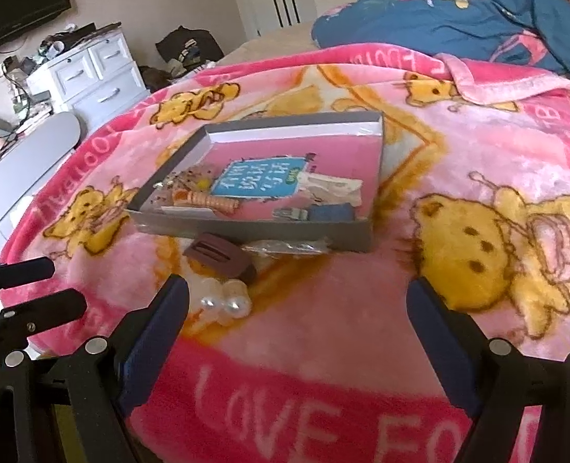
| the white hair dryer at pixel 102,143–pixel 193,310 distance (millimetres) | Not in this picture |
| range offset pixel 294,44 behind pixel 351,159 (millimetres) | 706 |
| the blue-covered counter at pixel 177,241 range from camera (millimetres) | Not visible |
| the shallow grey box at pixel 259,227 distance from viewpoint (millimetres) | 307 |
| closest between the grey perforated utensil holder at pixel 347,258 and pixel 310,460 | No grey perforated utensil holder in this image |
